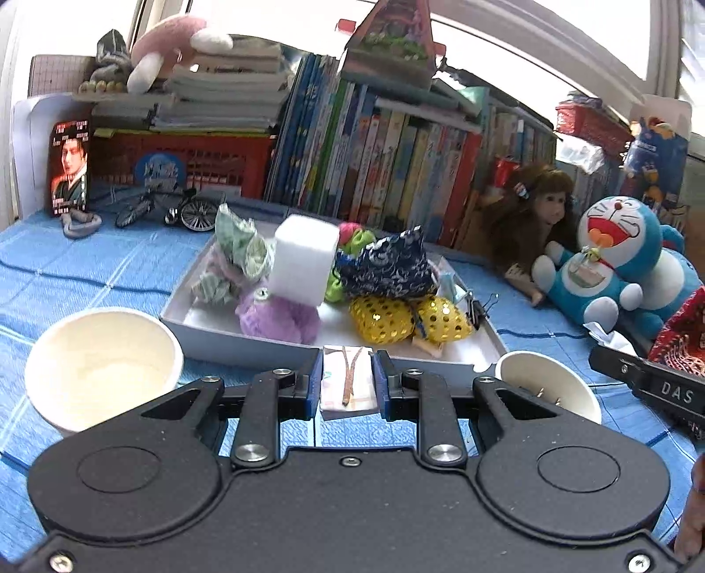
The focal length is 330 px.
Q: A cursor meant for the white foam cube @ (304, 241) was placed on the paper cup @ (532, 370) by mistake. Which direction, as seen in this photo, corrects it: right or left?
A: left
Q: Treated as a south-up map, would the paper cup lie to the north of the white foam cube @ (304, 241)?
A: yes
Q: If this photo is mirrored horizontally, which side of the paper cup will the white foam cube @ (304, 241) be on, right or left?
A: right
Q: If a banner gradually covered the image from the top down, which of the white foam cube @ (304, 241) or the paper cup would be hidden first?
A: the white foam cube
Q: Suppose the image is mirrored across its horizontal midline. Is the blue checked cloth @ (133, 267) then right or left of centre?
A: left
